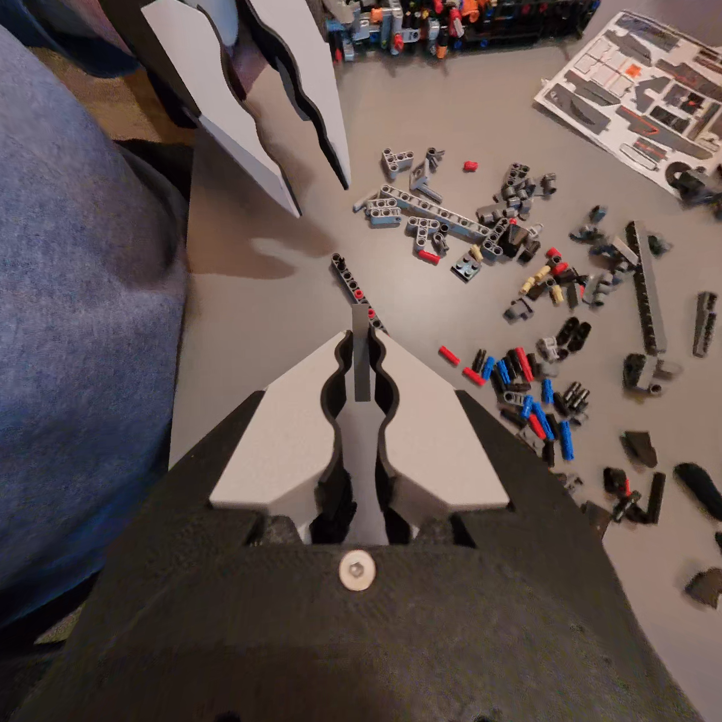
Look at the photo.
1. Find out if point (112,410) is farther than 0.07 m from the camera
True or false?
true
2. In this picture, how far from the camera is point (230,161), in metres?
about 0.238 m
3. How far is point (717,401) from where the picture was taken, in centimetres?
about 20.4 cm
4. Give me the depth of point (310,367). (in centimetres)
about 10.5 cm
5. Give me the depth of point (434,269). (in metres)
about 0.222 m
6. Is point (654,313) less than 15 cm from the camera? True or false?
false
